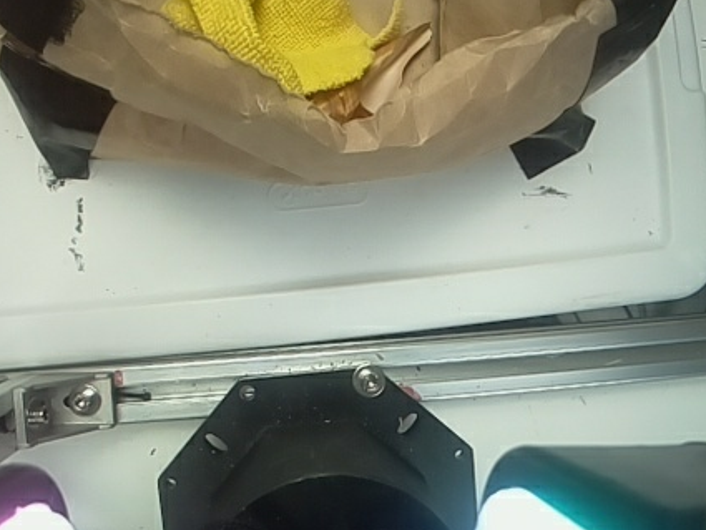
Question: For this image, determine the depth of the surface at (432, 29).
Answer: around 27.8 cm

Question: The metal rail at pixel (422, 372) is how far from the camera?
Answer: around 28.0 cm

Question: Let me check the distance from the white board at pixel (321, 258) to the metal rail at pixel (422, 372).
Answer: around 7.7 cm

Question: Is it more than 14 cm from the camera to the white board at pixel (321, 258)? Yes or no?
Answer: yes

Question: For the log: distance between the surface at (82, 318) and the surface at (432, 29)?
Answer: around 22.6 cm

